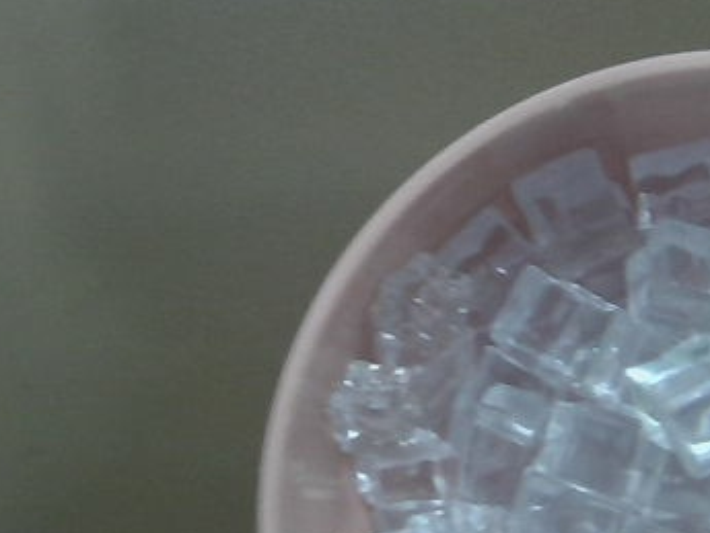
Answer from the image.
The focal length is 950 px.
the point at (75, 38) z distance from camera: 295 mm
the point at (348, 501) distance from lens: 252 mm
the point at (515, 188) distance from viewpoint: 251 mm
